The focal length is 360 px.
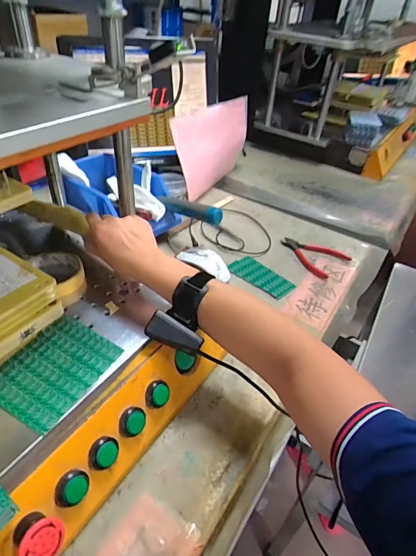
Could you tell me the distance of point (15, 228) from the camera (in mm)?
710

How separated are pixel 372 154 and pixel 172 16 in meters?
1.757

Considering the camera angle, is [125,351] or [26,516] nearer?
[26,516]

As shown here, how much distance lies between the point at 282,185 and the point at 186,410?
0.753 metres

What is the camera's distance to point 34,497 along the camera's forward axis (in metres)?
0.333

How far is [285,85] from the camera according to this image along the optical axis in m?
1.631

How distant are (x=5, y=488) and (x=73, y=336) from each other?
17.1 centimetres

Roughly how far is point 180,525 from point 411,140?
144.3 centimetres

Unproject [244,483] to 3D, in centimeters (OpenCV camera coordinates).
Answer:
(4.2, 23.9, 42.3)

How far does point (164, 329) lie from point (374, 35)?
1.005 metres

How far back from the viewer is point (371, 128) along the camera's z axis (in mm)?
1027

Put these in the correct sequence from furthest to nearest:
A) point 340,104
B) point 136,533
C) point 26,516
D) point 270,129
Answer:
point 340,104 > point 270,129 > point 136,533 > point 26,516

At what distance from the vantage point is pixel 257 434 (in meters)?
0.461

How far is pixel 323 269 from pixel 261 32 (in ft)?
2.546

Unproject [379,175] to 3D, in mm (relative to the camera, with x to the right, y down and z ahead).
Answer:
(523, -314, 1101)

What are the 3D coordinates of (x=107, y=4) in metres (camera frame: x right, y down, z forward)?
(-0.111, -0.304, 0.396)

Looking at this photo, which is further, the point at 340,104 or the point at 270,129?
the point at 340,104

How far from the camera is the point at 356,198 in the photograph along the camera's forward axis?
1.009 m

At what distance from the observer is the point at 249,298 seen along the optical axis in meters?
0.396

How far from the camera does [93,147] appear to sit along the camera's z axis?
0.835m

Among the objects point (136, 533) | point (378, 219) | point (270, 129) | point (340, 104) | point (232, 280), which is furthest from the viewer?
point (340, 104)

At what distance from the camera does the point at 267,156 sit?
47.79 inches

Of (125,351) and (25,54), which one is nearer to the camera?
(125,351)
